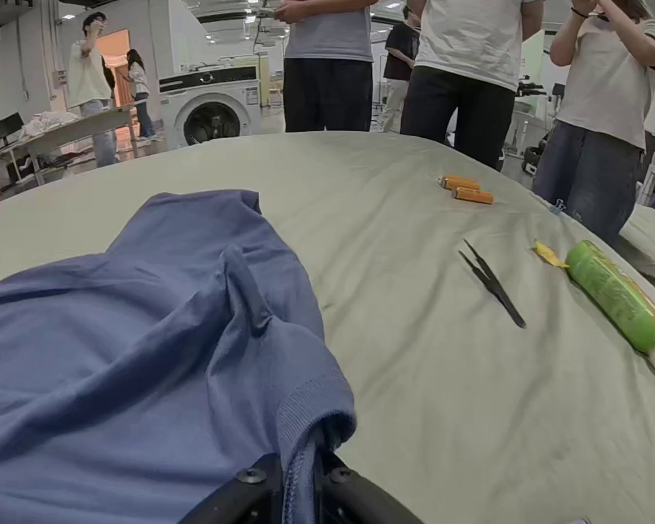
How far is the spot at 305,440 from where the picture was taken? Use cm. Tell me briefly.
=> The spot at 305,440 sits 9.0 centimeters from the camera.
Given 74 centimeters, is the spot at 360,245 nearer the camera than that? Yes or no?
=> yes
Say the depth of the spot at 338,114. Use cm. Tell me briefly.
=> The estimated depth of the spot at 338,114 from the camera is 131.4 centimeters.
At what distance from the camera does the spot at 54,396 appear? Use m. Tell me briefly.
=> The spot at 54,396 appears at a camera distance of 0.117 meters.
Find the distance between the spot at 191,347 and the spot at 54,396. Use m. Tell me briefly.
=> The spot at 54,396 lies at a distance from the spot at 191,347 of about 0.088 meters.
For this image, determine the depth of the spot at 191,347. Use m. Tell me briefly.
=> Looking through the camera, the spot at 191,347 is about 0.160 meters away.
